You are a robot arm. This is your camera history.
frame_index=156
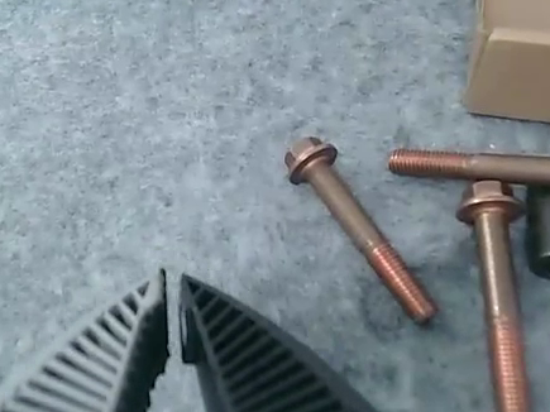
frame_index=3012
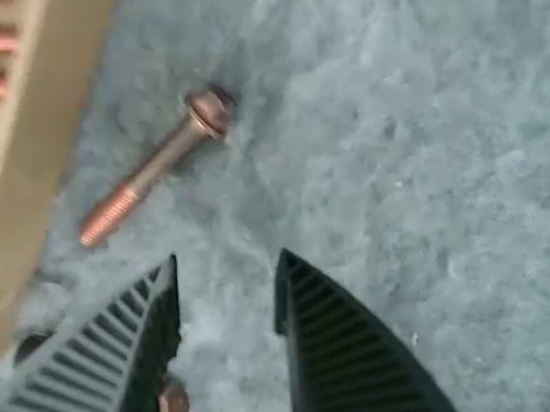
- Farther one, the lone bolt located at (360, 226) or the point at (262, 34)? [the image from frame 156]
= point at (262, 34)
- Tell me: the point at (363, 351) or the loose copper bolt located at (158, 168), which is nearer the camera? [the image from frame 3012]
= point at (363, 351)
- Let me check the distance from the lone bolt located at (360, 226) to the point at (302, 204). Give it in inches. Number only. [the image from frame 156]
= 1
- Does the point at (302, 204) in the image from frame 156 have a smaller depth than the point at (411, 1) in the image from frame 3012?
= no
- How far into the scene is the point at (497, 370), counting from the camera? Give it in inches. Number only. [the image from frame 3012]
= 7
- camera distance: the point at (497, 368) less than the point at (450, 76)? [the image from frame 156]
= yes
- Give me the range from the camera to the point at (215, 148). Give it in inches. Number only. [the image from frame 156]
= 8
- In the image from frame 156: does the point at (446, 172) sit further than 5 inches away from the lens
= yes
